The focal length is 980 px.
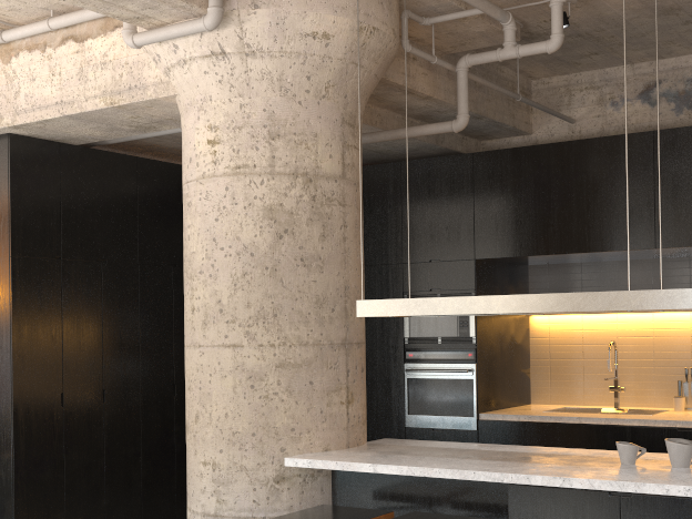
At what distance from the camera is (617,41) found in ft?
24.6

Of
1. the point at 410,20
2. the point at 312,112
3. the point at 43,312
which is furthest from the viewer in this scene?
the point at 43,312

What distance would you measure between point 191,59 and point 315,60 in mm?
692

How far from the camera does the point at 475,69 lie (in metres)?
7.79

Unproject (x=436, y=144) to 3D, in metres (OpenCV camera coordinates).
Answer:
(0.76, -0.96, 8.26)

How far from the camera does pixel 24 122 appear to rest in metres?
6.64

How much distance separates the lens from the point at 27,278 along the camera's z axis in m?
6.97

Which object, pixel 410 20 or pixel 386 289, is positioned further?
pixel 386 289

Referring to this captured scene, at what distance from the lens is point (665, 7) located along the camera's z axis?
264 inches

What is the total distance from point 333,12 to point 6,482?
3907 mm

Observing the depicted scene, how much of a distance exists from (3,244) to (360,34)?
3.01m

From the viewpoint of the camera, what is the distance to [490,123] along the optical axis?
817 cm

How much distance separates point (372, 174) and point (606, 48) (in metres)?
2.14

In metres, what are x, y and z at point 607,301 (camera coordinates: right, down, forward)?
(1.21, 0.19, 4.50)

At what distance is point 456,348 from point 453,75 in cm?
212

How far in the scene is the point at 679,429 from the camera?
22.2 ft

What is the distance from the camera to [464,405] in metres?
7.74

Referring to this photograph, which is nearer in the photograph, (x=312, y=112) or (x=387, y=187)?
(x=312, y=112)

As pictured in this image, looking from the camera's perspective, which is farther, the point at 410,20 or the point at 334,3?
the point at 410,20

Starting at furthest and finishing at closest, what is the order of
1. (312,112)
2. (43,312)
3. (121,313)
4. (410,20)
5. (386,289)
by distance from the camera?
1. (386,289)
2. (121,313)
3. (43,312)
4. (410,20)
5. (312,112)

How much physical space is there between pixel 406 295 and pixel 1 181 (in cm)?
319

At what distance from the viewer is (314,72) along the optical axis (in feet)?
18.2

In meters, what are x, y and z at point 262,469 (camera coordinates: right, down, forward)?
(-0.46, 1.16, 5.39)
